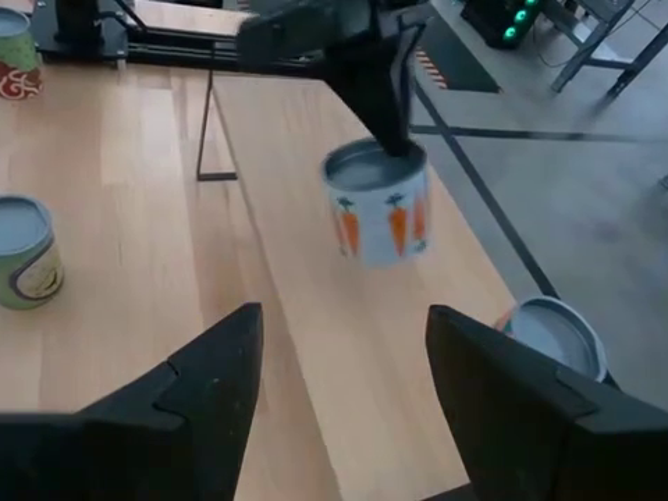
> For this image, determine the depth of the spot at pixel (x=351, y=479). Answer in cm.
26 centimeters
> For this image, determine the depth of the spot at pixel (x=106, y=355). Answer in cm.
39 centimeters
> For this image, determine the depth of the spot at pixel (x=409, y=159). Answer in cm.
29 centimeters
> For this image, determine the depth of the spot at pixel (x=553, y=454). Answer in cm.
6 centimeters
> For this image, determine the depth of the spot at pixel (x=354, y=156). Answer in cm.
30 centimeters
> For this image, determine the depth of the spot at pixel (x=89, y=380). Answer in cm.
37 centimeters
